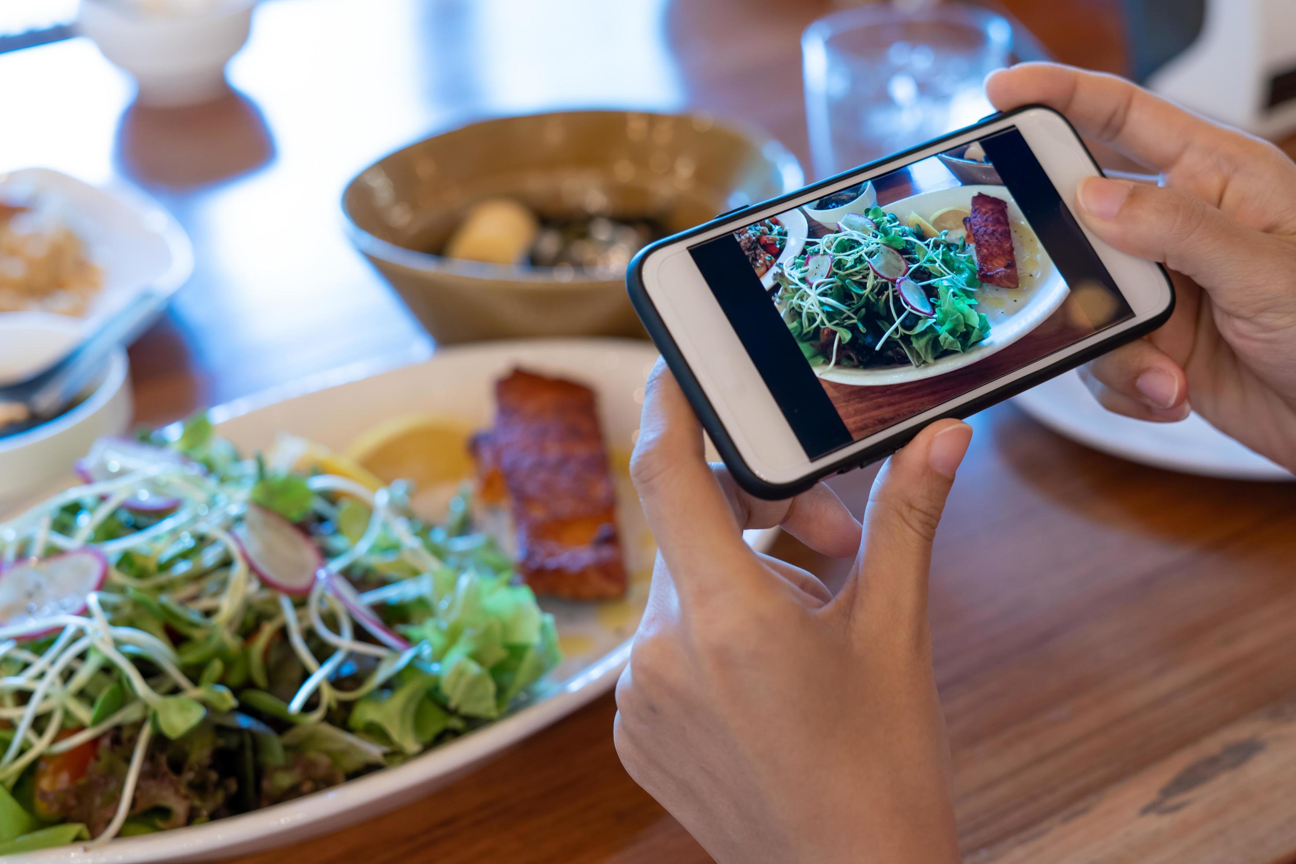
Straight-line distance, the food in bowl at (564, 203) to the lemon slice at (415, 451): 163 millimetres.
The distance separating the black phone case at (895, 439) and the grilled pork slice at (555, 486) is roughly 168 millimetres.
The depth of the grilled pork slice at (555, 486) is 488 millimetres.
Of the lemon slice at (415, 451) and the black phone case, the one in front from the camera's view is the black phone case.
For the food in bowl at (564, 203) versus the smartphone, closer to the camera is the smartphone.
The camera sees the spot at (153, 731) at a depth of 394 millimetres.
